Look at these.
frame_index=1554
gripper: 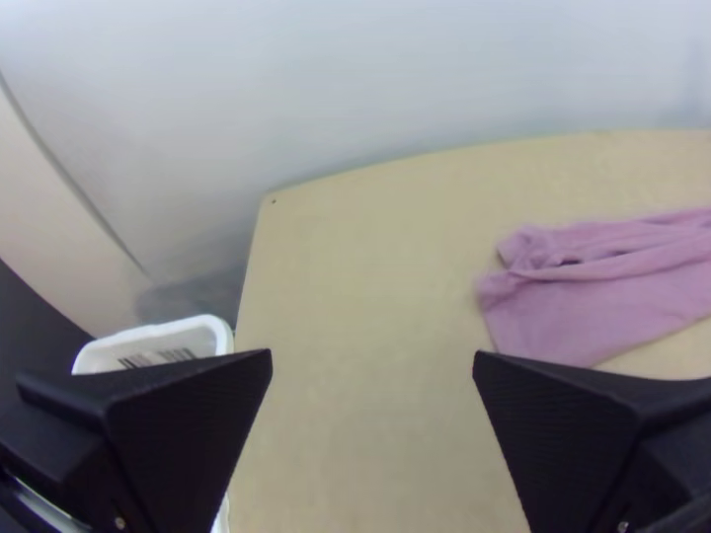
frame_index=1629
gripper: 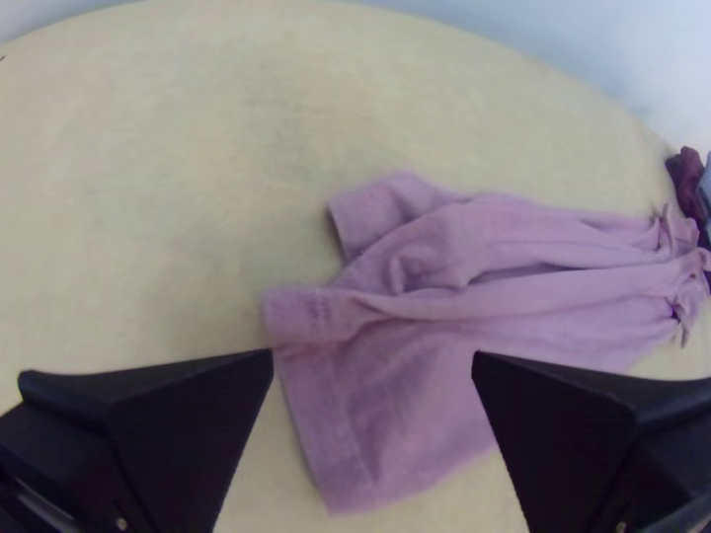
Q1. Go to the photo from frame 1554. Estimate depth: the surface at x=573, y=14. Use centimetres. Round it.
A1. The z-distance from the camera to the surface at x=573, y=14 is 33 cm.

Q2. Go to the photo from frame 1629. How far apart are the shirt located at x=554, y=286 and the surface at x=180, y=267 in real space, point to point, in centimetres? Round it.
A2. Going straight from the shirt located at x=554, y=286 to the surface at x=180, y=267 covers 23 cm.

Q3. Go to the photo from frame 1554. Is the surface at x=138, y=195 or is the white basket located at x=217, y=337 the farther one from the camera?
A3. Comparing how far the surface at x=138, y=195 and the white basket located at x=217, y=337 are from the camera, the farther is the surface at x=138, y=195.

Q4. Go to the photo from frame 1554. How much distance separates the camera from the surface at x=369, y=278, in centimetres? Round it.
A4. The depth of the surface at x=369, y=278 is 40 cm.

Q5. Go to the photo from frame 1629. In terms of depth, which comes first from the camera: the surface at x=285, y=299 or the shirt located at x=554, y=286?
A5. Depth-wise, of the surface at x=285, y=299 and the shirt located at x=554, y=286, the nearer is the surface at x=285, y=299.

